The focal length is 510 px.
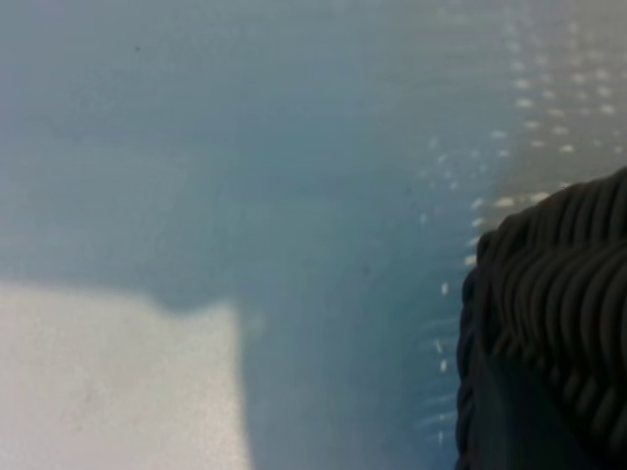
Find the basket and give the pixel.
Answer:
(558, 294)

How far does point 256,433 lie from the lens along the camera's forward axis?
0.613 feet
